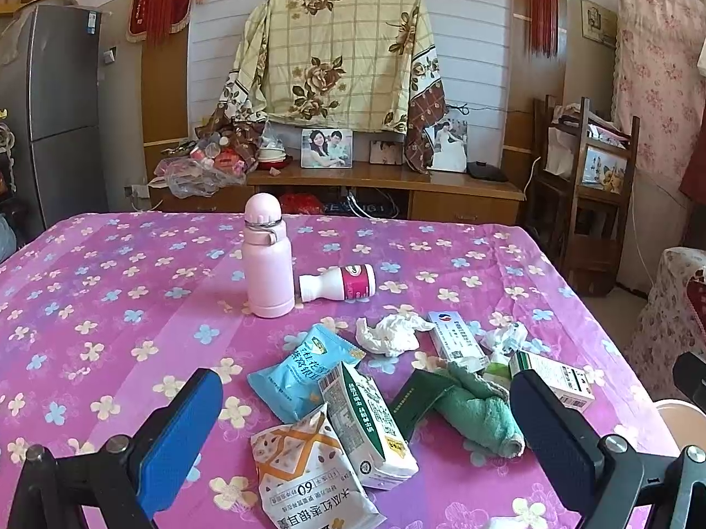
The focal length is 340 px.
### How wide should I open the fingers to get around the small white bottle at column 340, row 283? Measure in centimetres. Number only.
5.0

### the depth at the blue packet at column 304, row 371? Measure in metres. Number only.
0.343

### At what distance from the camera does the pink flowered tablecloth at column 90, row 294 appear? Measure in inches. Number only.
18.5

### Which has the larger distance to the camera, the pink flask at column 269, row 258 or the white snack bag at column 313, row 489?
pink flask

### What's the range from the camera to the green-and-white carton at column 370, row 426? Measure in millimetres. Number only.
250

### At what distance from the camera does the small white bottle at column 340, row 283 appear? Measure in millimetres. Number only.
483

